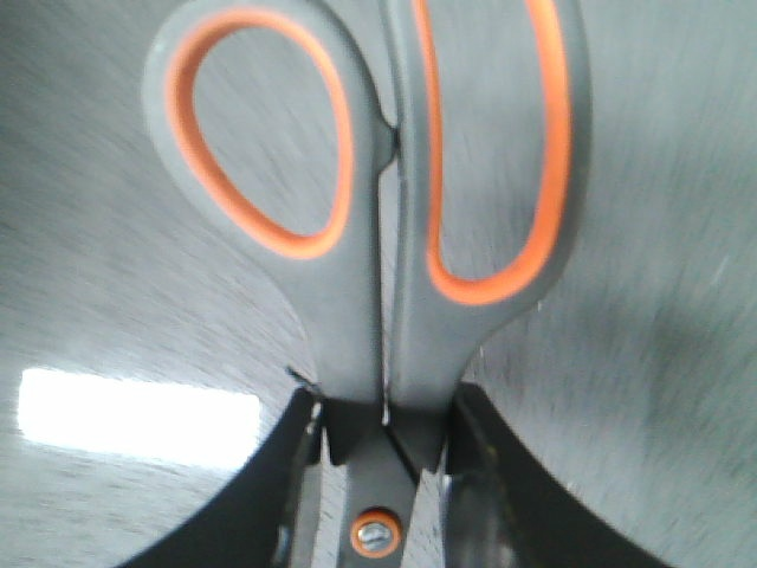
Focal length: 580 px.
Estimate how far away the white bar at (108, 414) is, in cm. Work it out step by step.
Actual size ~ 10.6 cm
Opposite edges: (19, 403), (258, 434)
Apparent size = sqrt((258 - 19)**2 + (434 - 403)**2) = 241 px
Depth = focal length * actual size / apparent size = 580 * 10.6 / 241 = 25.5 cm
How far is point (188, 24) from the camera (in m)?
0.090
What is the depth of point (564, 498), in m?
0.080
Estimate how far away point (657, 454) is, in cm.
27.0
